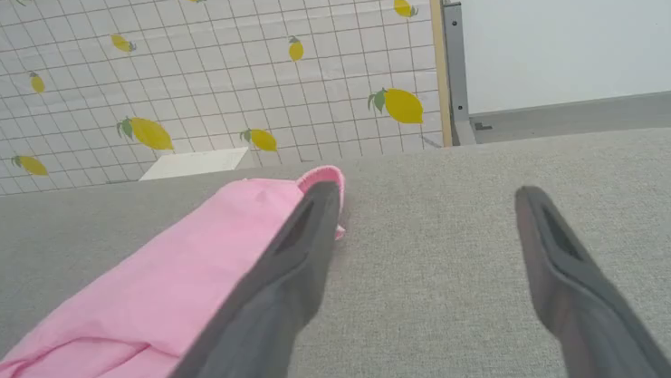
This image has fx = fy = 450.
1. Farther one, pixel (5, 303) or pixel (587, 350)? Use a full sentence.
Out of pixel (5, 303) and pixel (587, 350), the one further from the camera is pixel (5, 303).
2. How much is the distance from pixel (195, 10) to pixel (467, 348)? Answer in meters. Use a full sentence.
The vector from pixel (195, 10) to pixel (467, 348) has a length of 0.870 metres.
3. Which is further off, pixel (239, 299) or pixel (363, 19)? Use a full sentence.
Between pixel (239, 299) and pixel (363, 19), the greater distance from the camera belongs to pixel (363, 19).
4. How much distance separates the camera from pixel (346, 12)? Answer in meters. Use a full sentence.
The camera sees pixel (346, 12) at a depth of 0.874 metres.
5. Determine whether pixel (195, 10) or pixel (467, 348) is closer to the camera. Use a full sentence.
Comparing pixel (195, 10) and pixel (467, 348), the smaller distance from the camera belongs to pixel (467, 348).
6. how far apart pixel (363, 19) and pixel (239, 299)
Answer in meters. Use a full sentence.
As the crow flies, pixel (363, 19) to pixel (239, 299) is 0.878 metres.
